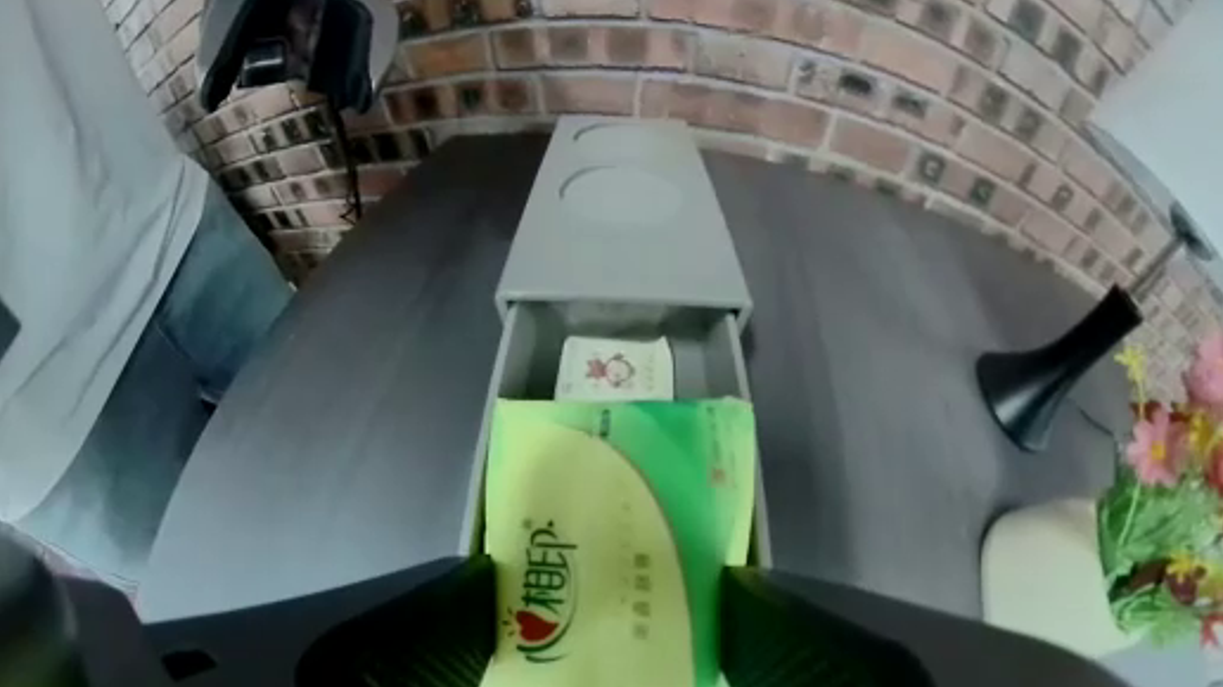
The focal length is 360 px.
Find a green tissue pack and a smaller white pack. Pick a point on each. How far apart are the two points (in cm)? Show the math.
Green tissue pack: pixel (610, 593), depth: about 9.3 cm
Smaller white pack: pixel (615, 370), depth: about 18.7 cm
Offset in the image plane: about 6.8 cm
Depth offset = 18.7 - 9.3 = 9.4 cm
Distance = sqrt(offset in the image plane^2 + depth offset^2) = sqrt(6.8^2 + 9.4^2) = 11.6 cm
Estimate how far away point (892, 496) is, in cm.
17.3
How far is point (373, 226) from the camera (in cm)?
31.6
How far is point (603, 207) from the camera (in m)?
0.185
